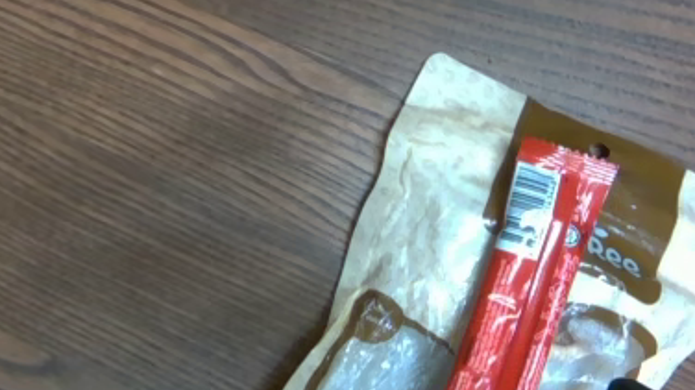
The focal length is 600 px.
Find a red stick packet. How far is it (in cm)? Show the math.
Position in the image: (562, 180)
Opposite edges: (465, 333), (546, 360)
Size in pixels = √((546 − 465)² + (360 − 333)²) = 85 px
Physical size ≈ 2.8 cm
Distance = focal length × physical size / size in pixels = 600 × 2.8 / 85 = 19.8 cm
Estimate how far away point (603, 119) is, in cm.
24.9
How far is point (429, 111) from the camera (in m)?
0.250
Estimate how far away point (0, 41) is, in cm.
26.5
